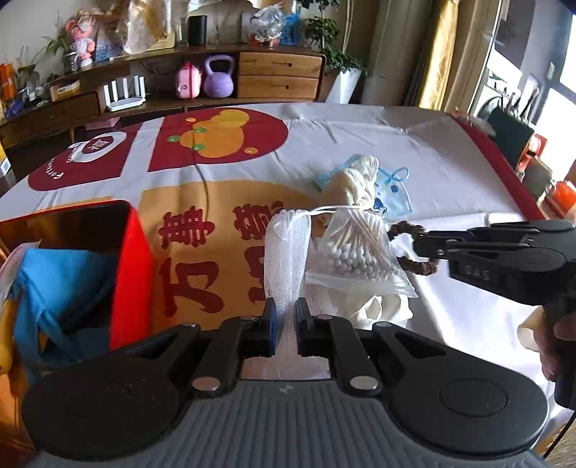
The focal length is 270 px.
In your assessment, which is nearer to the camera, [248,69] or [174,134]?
[174,134]

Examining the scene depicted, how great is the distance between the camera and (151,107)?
131.5 centimetres

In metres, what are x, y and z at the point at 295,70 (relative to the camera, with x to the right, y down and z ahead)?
(0.061, -0.998, 1.366)

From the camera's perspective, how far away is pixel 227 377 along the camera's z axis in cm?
6.1

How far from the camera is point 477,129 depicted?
1.481 feet

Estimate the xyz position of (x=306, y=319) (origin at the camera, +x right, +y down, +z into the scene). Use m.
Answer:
(0.009, 0.032, 0.107)

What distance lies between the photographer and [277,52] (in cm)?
126.0

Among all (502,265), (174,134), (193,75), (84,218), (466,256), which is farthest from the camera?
(193,75)

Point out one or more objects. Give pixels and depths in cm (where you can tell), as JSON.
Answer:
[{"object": "purple kettlebell", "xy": [218, 77], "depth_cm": 130.1}, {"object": "red box", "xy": [131, 274], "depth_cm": 15.1}, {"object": "white mesh pouch", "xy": [288, 252]}]

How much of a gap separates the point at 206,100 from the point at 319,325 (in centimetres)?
160.4

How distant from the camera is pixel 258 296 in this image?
207mm

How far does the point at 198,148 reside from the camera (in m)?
0.352

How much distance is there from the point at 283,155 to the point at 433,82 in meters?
1.577

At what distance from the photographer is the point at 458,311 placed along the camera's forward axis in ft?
0.695

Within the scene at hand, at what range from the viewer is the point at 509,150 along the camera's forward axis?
0.465 metres

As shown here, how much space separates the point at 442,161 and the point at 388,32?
1491mm

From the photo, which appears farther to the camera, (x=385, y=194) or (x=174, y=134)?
(x=174, y=134)

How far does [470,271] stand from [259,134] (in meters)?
0.354
